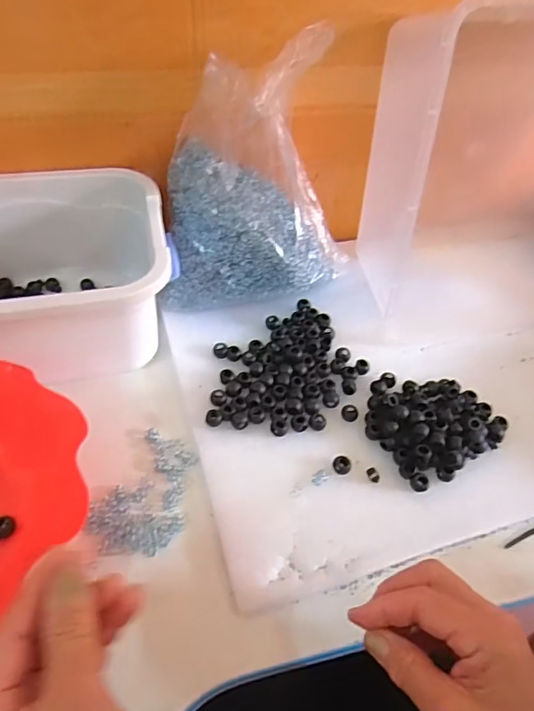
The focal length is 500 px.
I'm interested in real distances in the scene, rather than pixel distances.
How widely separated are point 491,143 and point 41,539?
621mm

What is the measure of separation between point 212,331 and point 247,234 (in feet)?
0.336

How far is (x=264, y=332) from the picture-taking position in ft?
1.689

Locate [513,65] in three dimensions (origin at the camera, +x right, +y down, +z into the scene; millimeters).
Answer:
(269, -318, 550)

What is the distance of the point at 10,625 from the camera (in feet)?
0.771

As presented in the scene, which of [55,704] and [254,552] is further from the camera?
[254,552]

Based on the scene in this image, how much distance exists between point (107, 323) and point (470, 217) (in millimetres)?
459

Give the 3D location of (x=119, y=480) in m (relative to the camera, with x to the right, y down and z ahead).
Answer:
(-0.121, 0.103, 0.413)

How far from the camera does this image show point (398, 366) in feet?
1.638

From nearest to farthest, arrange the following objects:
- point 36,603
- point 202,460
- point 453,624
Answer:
point 36,603
point 453,624
point 202,460

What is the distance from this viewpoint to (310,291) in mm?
560

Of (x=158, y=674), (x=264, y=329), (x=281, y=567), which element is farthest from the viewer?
(x=264, y=329)

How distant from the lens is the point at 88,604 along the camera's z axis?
0.250 m

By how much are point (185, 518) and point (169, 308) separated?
0.732 ft

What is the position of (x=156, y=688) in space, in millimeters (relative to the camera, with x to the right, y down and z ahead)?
(-71, 213, 321)

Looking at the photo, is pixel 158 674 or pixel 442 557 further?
pixel 442 557

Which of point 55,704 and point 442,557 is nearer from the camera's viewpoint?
point 55,704

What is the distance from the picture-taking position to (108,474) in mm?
416

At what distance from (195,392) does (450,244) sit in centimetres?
37.6

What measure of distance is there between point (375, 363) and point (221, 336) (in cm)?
15.5

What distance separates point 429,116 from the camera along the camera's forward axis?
382mm

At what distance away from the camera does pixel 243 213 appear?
483mm

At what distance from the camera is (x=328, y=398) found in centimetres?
46.8
